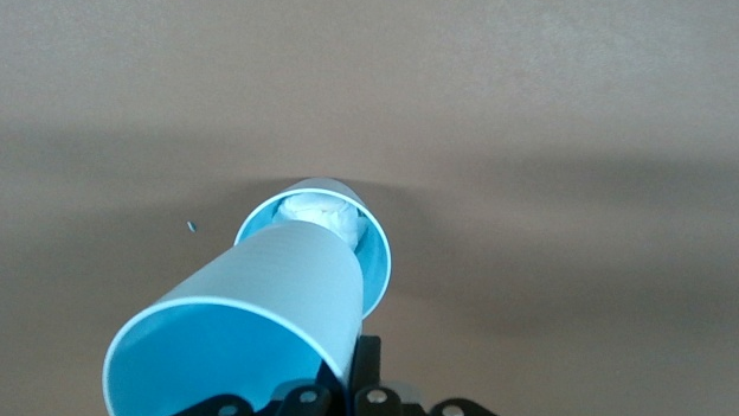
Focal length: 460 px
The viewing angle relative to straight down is 15 deg.
